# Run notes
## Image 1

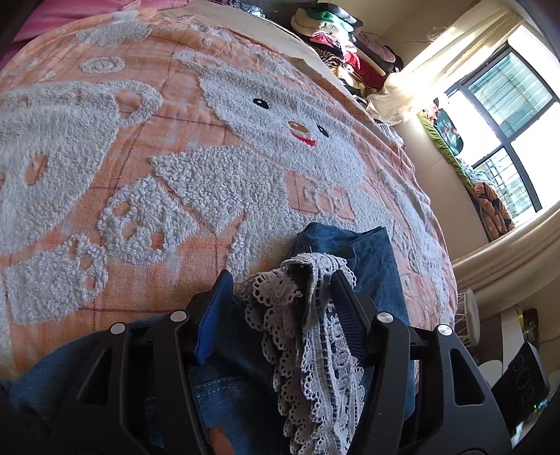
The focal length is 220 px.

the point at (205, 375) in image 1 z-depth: 3.5 in.
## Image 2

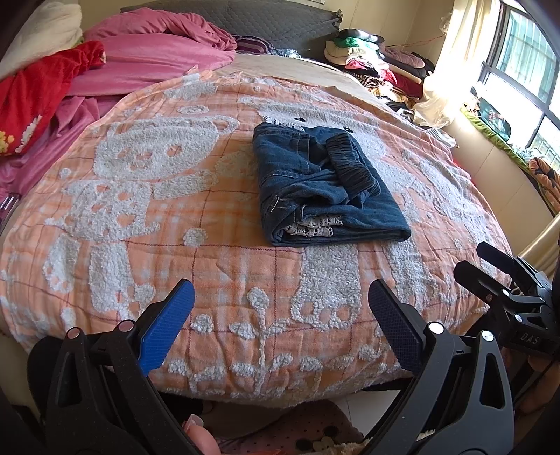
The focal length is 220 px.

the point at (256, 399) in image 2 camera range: 6.3 in.
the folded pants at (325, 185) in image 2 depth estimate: 7.6 in.
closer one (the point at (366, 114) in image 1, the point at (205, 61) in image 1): The point at (205, 61) in image 1.
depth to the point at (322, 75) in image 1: 20.2 in.
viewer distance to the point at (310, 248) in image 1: 6.0 in.
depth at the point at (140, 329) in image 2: 2.5 in.
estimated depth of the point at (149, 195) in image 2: 8.8 in.
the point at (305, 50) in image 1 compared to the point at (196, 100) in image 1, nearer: The point at (196, 100) in image 1.
